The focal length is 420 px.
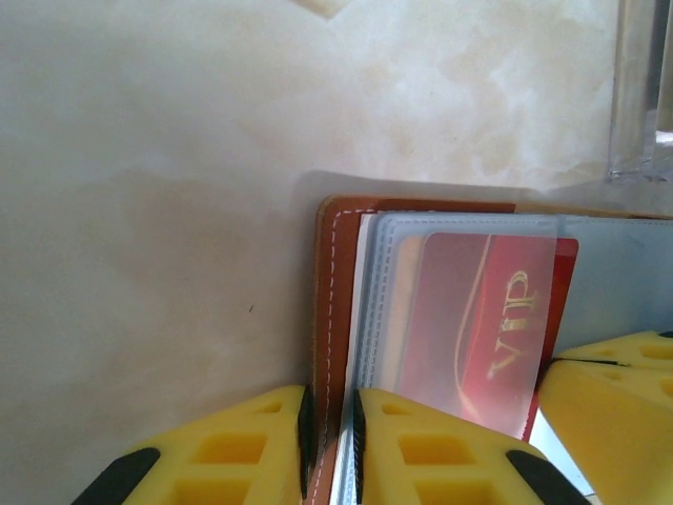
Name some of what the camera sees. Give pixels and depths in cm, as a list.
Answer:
- holder (334, 274): 8.4 cm
- table (159, 158): 7.0 cm

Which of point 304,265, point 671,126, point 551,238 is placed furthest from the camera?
point 671,126

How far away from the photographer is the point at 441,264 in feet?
0.30

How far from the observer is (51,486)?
0.249 ft

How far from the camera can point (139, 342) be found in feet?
0.25

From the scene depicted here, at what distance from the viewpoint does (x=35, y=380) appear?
0.07 meters

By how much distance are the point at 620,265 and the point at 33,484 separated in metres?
0.15

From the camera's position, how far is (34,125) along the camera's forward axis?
2.39 inches

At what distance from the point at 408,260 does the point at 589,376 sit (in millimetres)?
58

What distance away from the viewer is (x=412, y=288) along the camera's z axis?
0.09m

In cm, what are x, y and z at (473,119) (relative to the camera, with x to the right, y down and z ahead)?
(3.5, -3.3, 9.9)

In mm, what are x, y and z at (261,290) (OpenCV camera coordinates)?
(-14, 7, 85)

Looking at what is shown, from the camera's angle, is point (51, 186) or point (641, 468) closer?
point (51, 186)

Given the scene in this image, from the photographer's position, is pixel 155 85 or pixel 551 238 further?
pixel 551 238

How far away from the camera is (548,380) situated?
0.11 m

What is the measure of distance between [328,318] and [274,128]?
3.9cm

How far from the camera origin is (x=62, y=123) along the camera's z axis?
6.2cm

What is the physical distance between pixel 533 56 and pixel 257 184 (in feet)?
0.26
